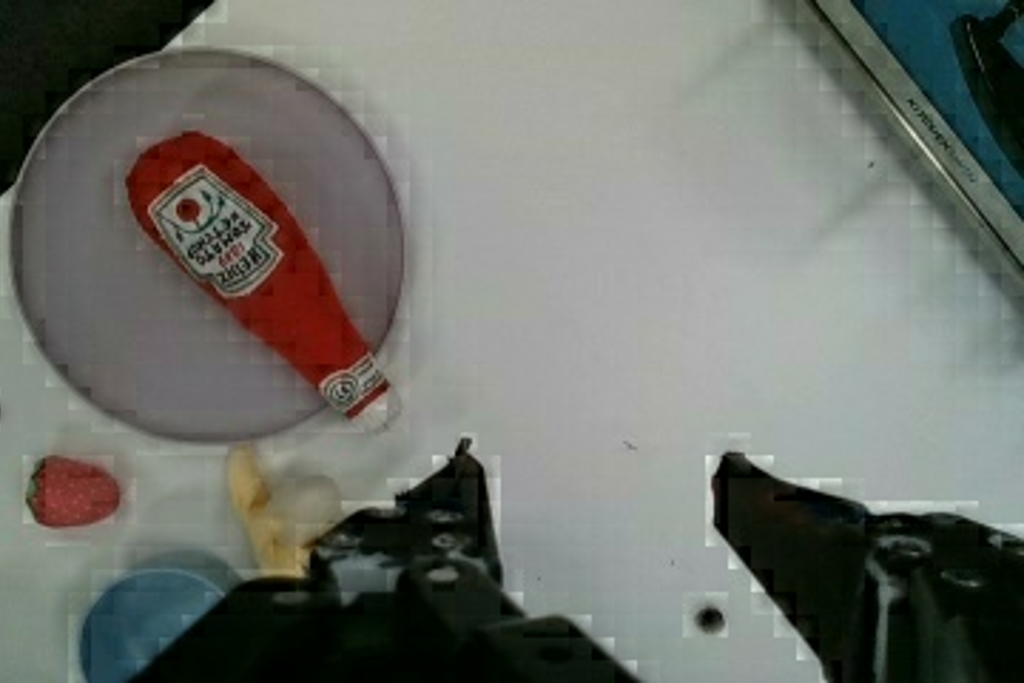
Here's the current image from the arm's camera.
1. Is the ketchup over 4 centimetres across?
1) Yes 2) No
1
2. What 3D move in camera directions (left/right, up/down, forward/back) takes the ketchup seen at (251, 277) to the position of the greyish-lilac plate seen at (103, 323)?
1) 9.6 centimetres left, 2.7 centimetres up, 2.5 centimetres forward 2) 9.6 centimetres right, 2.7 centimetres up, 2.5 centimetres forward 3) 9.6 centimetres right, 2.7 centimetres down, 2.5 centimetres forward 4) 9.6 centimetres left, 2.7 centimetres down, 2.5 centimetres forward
4
